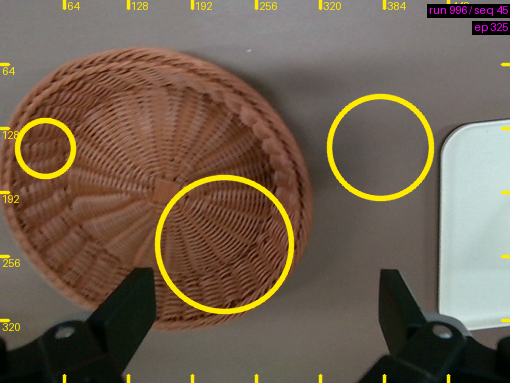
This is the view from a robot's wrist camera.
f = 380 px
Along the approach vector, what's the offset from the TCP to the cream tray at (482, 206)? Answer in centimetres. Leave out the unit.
25.7
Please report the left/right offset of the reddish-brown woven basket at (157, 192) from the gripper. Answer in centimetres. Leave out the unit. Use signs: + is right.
-13.4
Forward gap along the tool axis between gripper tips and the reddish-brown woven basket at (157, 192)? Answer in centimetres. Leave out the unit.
23.4
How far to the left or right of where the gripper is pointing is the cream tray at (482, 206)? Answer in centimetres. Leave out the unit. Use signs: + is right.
22.1
